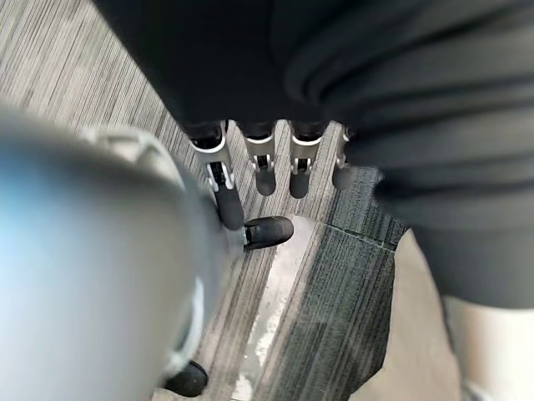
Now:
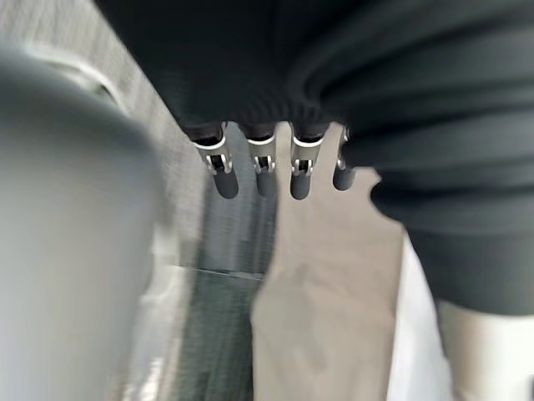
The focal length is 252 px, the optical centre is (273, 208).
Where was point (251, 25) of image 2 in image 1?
on the gripper
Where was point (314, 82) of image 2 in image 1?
on the gripper
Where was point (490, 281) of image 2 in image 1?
on the gripper
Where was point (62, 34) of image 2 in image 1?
hidden
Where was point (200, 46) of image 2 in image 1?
on the gripper
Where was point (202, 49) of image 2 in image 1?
on the gripper
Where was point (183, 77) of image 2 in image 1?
on the gripper
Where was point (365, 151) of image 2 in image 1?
on the gripper
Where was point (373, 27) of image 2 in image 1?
on the gripper
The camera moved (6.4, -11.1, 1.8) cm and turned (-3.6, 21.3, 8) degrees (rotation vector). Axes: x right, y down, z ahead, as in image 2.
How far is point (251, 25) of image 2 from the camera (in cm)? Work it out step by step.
In image 1: it moves with the camera, so can't triangulate
Estimated depth ≈ 5.5 cm
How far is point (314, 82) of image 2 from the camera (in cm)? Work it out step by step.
In image 1: it moves with the camera, so can't triangulate
Estimated depth ≈ 6.4 cm
